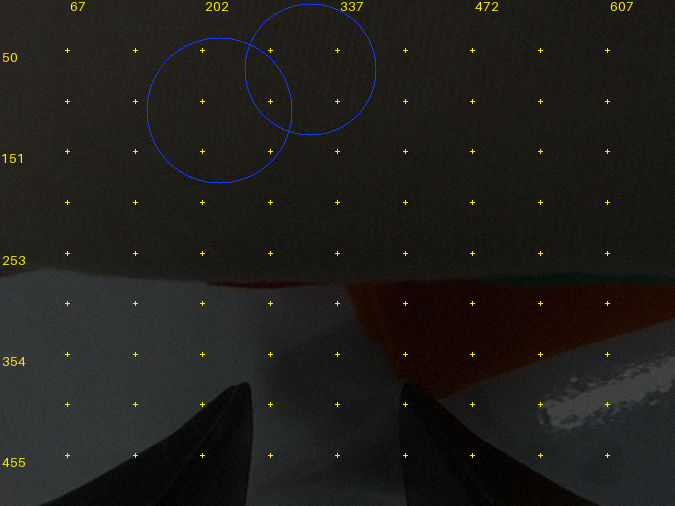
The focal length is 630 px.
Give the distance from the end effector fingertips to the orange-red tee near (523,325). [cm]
About 5.0 centimetres
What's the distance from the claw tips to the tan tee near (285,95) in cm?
About 10.3 centimetres
